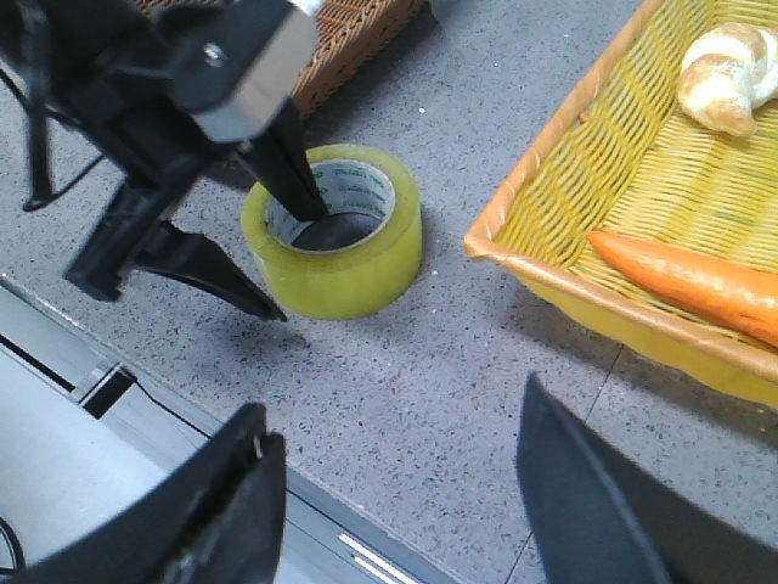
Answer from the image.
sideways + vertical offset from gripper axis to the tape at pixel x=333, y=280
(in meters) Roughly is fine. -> left by 0.03 m, down by 0.05 m
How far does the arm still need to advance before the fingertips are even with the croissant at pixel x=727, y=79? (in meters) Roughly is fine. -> 0.32 m
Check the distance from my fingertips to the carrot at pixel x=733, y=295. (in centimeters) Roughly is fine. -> 25 cm
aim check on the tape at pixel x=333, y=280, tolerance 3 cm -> nope
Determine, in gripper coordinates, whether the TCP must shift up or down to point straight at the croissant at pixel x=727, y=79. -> up
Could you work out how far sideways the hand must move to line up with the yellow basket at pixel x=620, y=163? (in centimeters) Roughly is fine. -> right by 15 cm
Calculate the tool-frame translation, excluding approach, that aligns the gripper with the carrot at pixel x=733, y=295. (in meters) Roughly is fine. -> right by 0.17 m, down by 0.04 m
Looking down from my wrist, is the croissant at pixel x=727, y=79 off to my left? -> nope
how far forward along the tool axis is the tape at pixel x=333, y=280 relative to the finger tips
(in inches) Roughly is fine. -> 9 in
